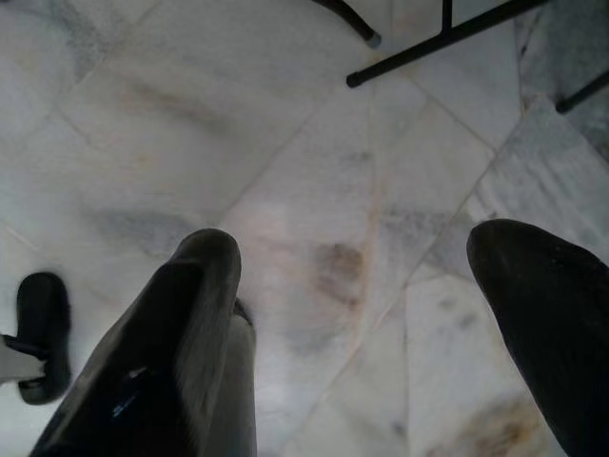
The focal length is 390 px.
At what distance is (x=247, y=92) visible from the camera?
655 millimetres

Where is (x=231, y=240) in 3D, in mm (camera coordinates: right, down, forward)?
(-19, 4, 102)

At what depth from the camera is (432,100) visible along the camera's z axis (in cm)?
71.6

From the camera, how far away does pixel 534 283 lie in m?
0.074

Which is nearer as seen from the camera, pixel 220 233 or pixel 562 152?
pixel 220 233

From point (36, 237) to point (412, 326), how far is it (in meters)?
0.633

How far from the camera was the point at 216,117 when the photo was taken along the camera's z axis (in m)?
0.647

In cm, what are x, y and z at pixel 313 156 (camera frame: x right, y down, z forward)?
(1.7, -11.6, 67.3)

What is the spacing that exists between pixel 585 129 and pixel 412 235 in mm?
430

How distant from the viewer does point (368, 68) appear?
2.123 feet

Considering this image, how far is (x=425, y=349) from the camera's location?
0.686 metres

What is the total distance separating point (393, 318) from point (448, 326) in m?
0.106

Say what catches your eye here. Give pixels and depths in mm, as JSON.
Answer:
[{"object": "dark shoe", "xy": [44, 333], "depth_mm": 564}, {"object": "pale marble floor", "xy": [284, 143], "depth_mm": 666}]

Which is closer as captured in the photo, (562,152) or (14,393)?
(14,393)

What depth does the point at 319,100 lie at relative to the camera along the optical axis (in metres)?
0.679

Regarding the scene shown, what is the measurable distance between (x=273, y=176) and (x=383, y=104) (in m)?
0.243

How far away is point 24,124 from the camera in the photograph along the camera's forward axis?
1.977 feet

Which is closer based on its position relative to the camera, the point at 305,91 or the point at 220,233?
the point at 220,233
